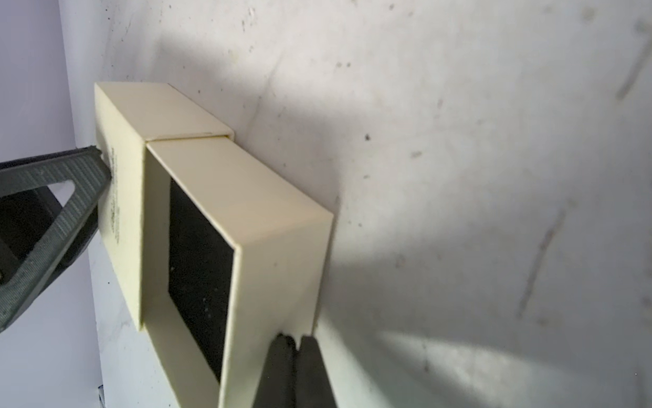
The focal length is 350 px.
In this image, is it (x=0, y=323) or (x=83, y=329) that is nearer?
(x=0, y=323)

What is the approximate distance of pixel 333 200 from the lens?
10.0 cm

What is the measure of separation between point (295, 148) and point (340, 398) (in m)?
0.071

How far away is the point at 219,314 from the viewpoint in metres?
0.122

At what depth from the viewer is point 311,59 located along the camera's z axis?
95 mm

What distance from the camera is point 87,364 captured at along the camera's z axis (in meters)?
0.591

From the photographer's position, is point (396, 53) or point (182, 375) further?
point (182, 375)

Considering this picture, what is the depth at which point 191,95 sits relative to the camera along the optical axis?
16.0 cm

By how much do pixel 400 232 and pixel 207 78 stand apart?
0.345 feet

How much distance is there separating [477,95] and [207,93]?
0.115 m

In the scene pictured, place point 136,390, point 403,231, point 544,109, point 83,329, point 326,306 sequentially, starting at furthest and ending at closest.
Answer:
point 83,329, point 136,390, point 326,306, point 403,231, point 544,109

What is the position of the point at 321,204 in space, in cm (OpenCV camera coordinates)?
(-0.2, 0.0, 10.4)

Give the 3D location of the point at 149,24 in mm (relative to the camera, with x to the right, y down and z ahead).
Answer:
(-106, -99, 191)

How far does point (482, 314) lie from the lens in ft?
0.251

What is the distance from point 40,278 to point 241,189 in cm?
12.6

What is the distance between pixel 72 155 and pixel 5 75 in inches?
20.97

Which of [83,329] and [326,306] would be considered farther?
[83,329]

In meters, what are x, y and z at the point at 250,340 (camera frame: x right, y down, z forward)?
(-0.020, 0.032, 0.093)

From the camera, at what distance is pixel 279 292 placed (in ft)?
0.307

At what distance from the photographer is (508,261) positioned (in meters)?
0.070

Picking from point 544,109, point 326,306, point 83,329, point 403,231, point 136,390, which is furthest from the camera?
point 83,329

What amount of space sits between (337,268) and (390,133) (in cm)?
4.1

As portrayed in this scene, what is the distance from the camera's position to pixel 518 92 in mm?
62
